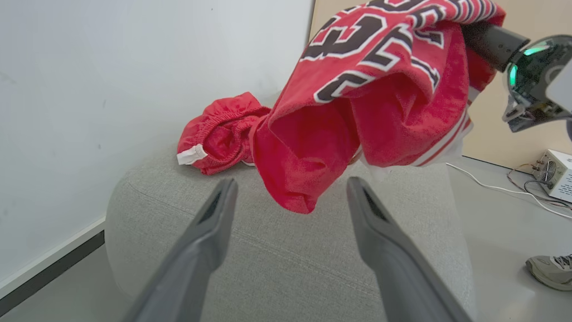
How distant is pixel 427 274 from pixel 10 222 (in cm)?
68.6

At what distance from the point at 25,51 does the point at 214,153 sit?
1.193 feet

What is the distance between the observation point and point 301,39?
151.0 cm

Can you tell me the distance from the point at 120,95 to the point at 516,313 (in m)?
1.08

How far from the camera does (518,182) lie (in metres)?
1.22

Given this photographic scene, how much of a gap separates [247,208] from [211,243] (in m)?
0.29

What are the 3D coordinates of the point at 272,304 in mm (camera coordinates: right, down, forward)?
(-16, 176, 328)

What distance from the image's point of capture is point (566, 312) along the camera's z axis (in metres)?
0.64

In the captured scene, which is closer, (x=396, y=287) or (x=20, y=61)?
(x=396, y=287)

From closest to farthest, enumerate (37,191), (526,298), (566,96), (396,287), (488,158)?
(396,287), (566,96), (37,191), (526,298), (488,158)

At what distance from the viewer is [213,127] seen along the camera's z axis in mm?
397

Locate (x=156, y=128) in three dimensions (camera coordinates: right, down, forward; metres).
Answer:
(-0.357, -0.090, 0.748)

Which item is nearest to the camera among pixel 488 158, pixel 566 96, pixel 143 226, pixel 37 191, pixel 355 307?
pixel 566 96

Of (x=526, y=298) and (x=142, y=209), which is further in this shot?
(x=526, y=298)

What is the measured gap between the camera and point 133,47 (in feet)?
2.00

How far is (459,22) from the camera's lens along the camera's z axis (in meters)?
0.17

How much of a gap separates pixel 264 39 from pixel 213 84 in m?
0.36

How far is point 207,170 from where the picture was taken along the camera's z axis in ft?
1.31

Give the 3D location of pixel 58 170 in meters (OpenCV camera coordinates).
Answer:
(-0.460, 0.019, 0.532)

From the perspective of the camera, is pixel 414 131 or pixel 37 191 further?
pixel 37 191

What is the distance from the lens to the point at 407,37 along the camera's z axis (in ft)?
0.50

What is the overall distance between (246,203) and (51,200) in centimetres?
45.2

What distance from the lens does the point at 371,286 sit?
1.015 ft
